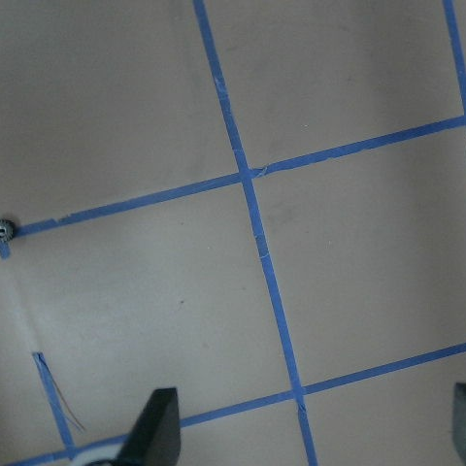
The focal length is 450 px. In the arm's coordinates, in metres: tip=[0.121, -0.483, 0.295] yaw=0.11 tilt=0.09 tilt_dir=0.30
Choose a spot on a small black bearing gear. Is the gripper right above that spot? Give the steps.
Small black bearing gear: pixel (4, 228)
Spot straight below the gripper: (266, 262)
Error right in the image ≈ -0.251 m
Error up in the image ≈ 0.044 m
Image right, in the arm's axes = (cos(yaw), sin(yaw)) = (cos(0.11), sin(0.11)) = (0.994, 0.110)
Image up, in the arm's axes = (-sin(yaw), cos(yaw)) = (-0.110, 0.994)
Move = error right × image right + error up × image up = -0.251 × (0.994, 0.110) + 0.044 × (-0.110, 0.994) = (-0.254, 0.016) m
Goal = tip + move = (0.121, -0.483) + (-0.254, 0.016) = (-0.133, -0.467) m
Length of the move = √((-0.254)² + 0.016²) = 0.255 m
Lined up (within 0.02 m)? 0.255 ≥ 0.02, so no
